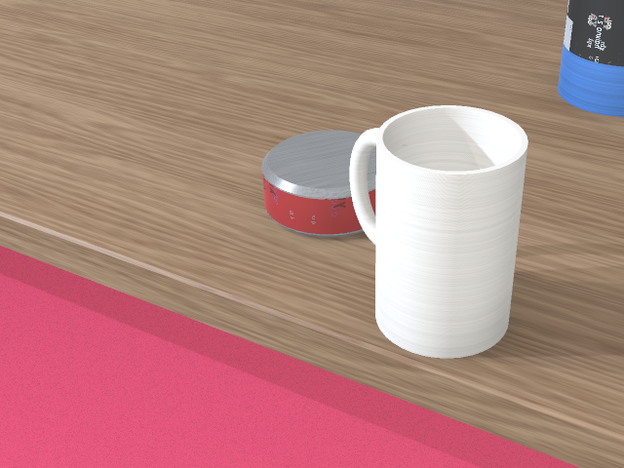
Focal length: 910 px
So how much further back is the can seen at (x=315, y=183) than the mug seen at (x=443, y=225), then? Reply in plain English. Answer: My estimate is 0.126 m.
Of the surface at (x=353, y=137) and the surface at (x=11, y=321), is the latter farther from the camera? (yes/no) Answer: Yes
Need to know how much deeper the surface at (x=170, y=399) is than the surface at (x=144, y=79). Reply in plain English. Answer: 0.881 m more distance.
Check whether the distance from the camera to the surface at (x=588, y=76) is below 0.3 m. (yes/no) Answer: No
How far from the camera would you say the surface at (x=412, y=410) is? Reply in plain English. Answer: Looks like 1.610 m.
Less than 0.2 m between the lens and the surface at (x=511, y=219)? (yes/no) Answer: No
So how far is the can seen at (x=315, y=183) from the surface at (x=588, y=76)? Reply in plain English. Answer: roughly 0.261 m
